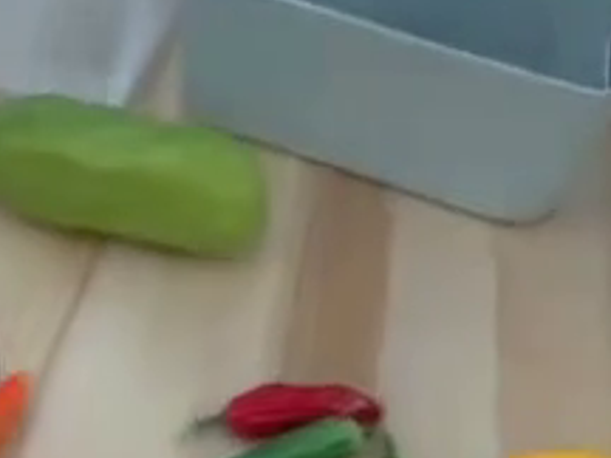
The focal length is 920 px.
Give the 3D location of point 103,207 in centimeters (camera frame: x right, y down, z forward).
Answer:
(-7.6, -0.8, 33.9)

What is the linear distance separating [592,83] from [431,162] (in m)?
0.113

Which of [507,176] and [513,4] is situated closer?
[507,176]

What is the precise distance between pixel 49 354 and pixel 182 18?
151mm

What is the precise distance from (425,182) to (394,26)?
0.424 ft

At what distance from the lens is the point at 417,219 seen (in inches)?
15.65

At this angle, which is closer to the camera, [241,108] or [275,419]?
[275,419]

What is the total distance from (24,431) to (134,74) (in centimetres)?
19.4

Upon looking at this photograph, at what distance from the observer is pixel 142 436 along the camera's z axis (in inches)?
11.86

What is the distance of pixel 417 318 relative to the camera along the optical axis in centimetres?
36.0

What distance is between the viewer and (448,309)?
0.367m

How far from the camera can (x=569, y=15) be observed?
44.0cm

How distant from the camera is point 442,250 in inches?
15.30

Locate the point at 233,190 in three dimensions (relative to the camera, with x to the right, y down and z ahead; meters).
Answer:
(-0.027, -0.014, 0.339)

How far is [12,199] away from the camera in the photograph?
34.4cm

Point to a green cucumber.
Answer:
[114,176]

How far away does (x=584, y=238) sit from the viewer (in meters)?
0.410

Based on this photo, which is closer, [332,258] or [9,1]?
[332,258]
